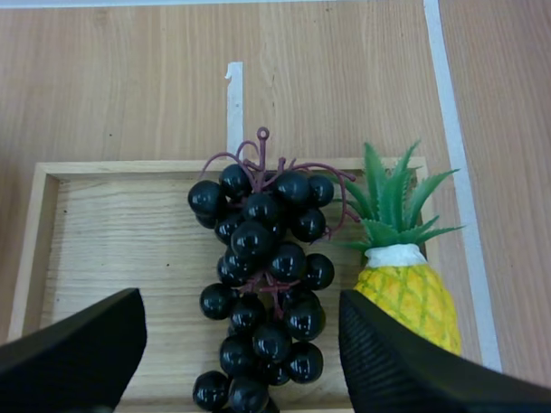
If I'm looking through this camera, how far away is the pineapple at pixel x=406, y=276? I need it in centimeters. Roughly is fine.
18
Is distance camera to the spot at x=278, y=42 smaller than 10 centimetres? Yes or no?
no
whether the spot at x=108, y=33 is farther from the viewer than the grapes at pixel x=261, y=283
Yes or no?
yes
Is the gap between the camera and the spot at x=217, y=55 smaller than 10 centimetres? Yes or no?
no
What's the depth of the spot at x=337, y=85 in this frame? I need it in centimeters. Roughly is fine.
27
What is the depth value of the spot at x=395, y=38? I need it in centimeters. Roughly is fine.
28
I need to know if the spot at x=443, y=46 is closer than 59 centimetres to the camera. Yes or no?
yes
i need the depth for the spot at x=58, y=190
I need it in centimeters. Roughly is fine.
24
